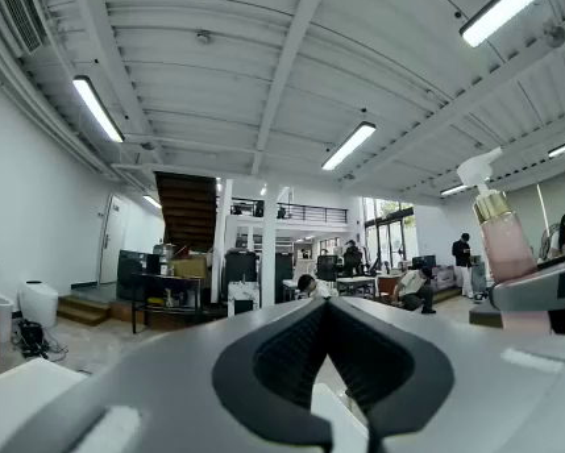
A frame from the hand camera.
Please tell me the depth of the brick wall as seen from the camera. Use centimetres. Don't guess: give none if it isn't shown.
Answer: none
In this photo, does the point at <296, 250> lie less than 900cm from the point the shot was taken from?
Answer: Yes.
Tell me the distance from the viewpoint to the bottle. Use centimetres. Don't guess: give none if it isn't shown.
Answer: 11cm.
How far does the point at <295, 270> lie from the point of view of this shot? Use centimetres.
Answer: 391cm.
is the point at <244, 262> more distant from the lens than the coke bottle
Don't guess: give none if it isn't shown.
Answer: none
